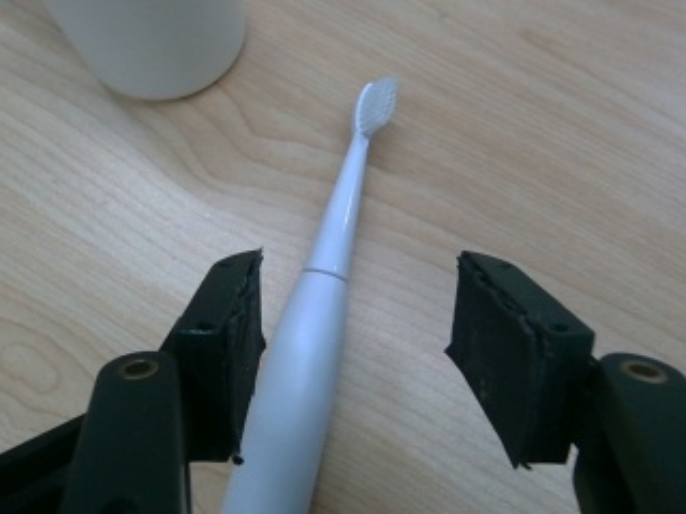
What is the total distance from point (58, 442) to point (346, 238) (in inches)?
4.45

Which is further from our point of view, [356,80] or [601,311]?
[356,80]

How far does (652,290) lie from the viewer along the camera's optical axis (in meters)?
0.17

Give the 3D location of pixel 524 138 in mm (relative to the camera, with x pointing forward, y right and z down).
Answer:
(193, 73, -48)

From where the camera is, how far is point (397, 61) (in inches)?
8.01

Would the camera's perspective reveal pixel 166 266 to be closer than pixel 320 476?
No

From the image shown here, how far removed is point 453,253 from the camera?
0.576ft

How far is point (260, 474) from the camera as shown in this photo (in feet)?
0.43

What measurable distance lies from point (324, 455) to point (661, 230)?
150 mm

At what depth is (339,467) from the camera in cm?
15.0

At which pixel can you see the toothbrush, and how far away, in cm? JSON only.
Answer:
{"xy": [322, 290], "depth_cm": 15.2}

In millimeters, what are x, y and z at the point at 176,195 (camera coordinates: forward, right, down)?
(179, -65, -24)

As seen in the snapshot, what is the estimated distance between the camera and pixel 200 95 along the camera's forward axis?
7.66 inches

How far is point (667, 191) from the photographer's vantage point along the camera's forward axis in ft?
0.61

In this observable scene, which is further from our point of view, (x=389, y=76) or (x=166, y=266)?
(x=389, y=76)

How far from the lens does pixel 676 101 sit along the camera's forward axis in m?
0.20

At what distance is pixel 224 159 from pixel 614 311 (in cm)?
15.7
